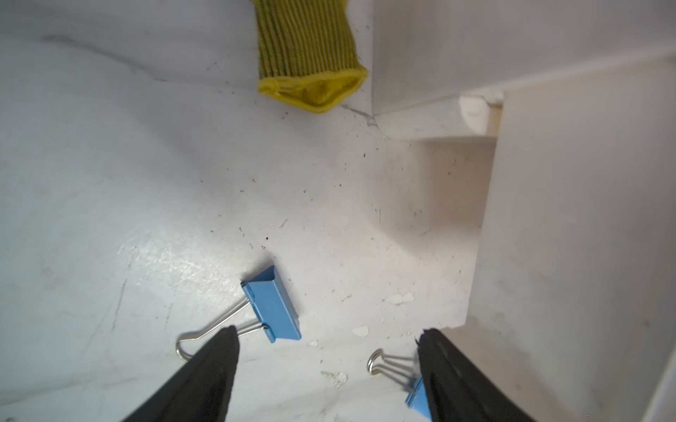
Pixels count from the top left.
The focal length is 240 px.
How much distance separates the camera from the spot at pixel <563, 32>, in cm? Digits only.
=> 7.9
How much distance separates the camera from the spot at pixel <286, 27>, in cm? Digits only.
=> 11.9
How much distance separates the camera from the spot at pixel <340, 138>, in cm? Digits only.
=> 17.6
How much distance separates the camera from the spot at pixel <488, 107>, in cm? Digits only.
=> 11.9
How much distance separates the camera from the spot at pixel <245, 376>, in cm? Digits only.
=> 18.4
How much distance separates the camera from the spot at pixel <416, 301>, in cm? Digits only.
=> 23.8
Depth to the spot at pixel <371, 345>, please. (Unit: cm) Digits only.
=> 22.7
